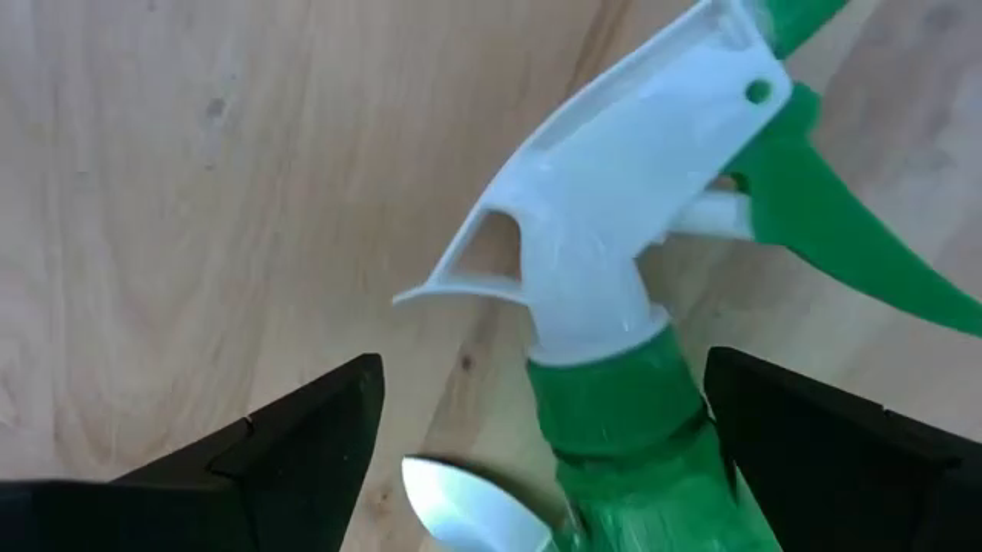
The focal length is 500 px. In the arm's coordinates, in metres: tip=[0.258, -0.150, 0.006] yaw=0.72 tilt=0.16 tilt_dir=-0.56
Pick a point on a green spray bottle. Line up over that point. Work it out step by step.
Green spray bottle: pixel (694, 115)
Where the gripper would land: (541, 367)
Offset right in the image ≈ 0.023 m
Offset up in the image ≈ 0.054 m
Image right, in the arm's axes = (cos(yaw), sin(yaw)) = (cos(0.72), sin(0.72)) = (0.752, 0.659)
Image up, in the arm's axes = (-sin(yaw), cos(yaw)) = (-0.659, 0.752)
Move = offset right × image right + offset up × image up = 0.023 × (0.752, 0.659) + 0.054 × (-0.659, 0.752) = (-0.018, 0.056) m
Goal = tip + move = (0.258, -0.150) + (-0.018, 0.056) = (0.240, -0.094) m
Distance to move = √((-0.018)² + 0.056²) = 0.059 m
Lined up before the move (within 0.02 m)? 0.059 ≥ 0.02, so no
